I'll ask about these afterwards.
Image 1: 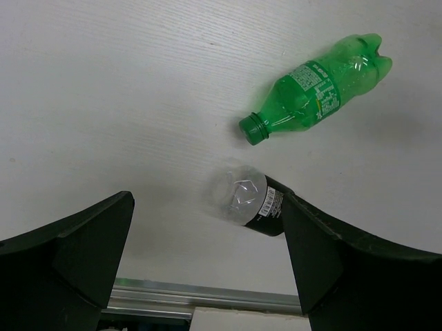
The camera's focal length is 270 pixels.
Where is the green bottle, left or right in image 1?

right

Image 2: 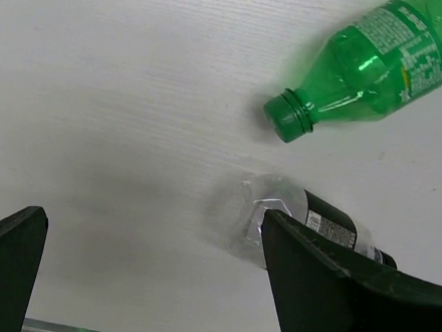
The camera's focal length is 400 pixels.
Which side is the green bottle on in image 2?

right

